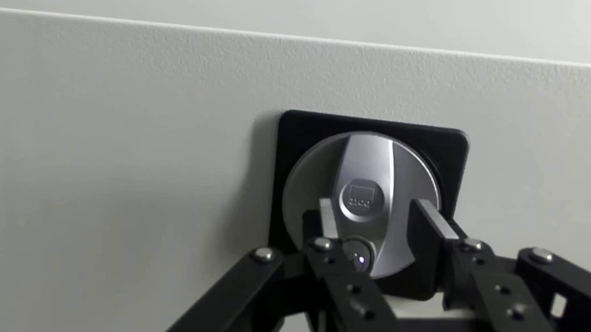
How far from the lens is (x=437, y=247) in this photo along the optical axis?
0.432 feet

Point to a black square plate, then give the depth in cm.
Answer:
(445,148), 17.9 cm

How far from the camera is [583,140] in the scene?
0.181m

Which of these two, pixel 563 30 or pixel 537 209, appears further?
pixel 563 30

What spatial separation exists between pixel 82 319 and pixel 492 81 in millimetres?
260

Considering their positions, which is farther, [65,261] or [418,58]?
[65,261]

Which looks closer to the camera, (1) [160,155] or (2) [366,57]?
(2) [366,57]

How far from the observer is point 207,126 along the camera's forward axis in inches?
7.55

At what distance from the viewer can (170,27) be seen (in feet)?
0.603

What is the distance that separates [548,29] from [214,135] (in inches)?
8.05

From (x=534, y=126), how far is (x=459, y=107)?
0.036 metres

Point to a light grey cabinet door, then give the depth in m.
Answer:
(140, 115), 0.196 m

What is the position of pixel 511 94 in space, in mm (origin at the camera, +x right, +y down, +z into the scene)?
(99, -33, 178)

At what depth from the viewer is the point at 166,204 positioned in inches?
8.08

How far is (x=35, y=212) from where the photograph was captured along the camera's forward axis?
219 mm

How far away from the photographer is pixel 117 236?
21.4cm

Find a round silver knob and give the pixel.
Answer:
[366, 154]

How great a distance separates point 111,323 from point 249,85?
165 mm

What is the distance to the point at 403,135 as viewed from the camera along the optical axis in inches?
7.09

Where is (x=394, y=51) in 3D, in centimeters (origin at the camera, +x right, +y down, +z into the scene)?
(4.4, -5.2, 17.5)
